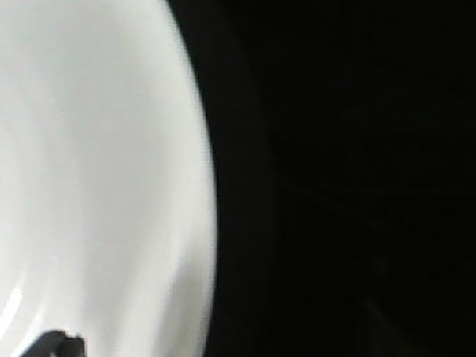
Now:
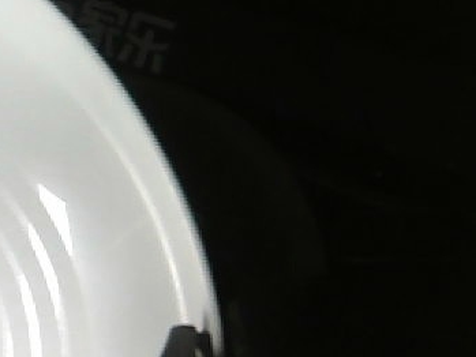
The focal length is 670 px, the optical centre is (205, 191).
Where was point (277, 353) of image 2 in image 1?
on the gripper
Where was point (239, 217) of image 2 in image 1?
out of view
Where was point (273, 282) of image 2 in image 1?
out of view
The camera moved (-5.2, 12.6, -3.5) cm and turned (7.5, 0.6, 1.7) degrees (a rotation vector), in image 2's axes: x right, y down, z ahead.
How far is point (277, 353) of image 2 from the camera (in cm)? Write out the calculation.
In image 1: it moves with the camera, so can't triangulate
Depth by eye ≈ 8.9 cm
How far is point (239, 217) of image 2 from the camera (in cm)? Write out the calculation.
In image 1: out of view, so can't triangulate
Depth by eye ≈ 17.4 cm
